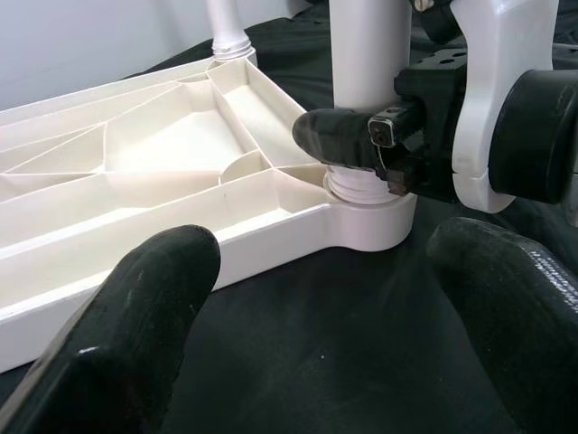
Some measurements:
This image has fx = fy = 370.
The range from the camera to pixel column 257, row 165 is 252 millimeters.
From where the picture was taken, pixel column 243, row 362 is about 171 millimeters away.
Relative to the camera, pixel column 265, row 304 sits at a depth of 195 millimeters.
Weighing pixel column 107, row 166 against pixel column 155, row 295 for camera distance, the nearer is pixel column 155, row 295.
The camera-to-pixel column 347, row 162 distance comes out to 178 millimeters.
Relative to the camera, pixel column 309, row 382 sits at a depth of 159 millimeters.
